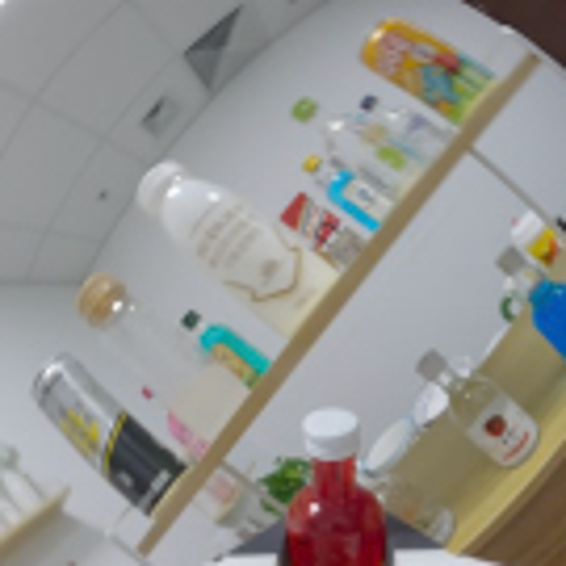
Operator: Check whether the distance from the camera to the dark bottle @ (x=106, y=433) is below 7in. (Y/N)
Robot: N.
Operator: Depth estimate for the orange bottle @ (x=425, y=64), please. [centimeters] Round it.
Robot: 20cm or so.
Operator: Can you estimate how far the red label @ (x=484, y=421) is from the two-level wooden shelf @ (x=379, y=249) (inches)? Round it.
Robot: roughly 5in
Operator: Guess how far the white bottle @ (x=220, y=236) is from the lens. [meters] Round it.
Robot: Estimated at 0.21m.
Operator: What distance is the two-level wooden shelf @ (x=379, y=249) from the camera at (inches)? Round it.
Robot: The camera is 7in from the two-level wooden shelf @ (x=379, y=249).
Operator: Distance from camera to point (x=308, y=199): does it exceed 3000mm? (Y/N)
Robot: N.
